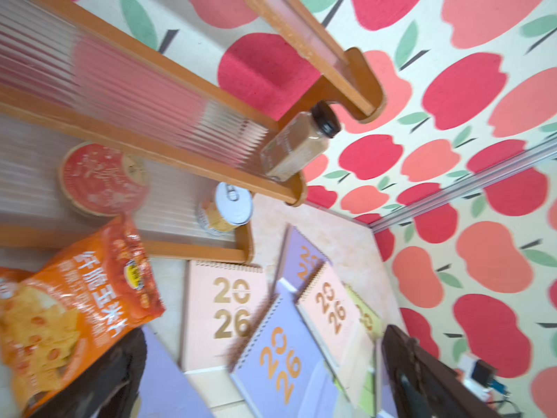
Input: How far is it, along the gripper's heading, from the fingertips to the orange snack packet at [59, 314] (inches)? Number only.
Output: 3.3
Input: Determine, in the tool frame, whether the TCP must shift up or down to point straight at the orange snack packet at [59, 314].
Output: down
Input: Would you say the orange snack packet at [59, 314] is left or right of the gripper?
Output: left
